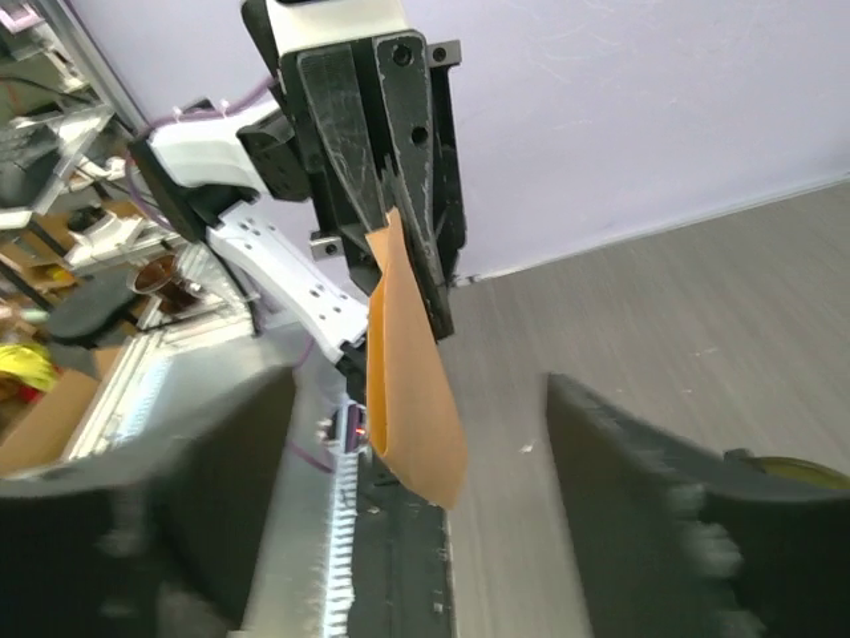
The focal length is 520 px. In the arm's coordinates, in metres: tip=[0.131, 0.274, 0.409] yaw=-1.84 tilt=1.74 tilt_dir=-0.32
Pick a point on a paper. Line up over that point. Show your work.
Paper: pixel (400, 379)
Where the gripper would land: (417, 381)
Error right in the picture: about -0.001 m
Error up in the picture: about -0.009 m
Picture right, in the arm's axes = (cos(yaw), sin(yaw)) = (cos(-1.84), sin(-1.84)) = (-0.266, -0.964)
Picture up, in the arm's axes = (-sin(yaw), cos(yaw)) = (0.964, -0.266)
Move = error right * picture right + error up * picture up = -0.001 * (-0.266, -0.964) + (-0.009) * (0.964, -0.266) = (-0.008, 0.003) m
New position = tip + move = (0.131, 0.274) + (-0.008, 0.003) = (0.123, 0.277) m
Distance to move = sqrt((-0.008)^2 + 0.003^2) = 0.009 m
Lined up to begin with (within 0.02 m)? 0.009 < 0.02, so yes
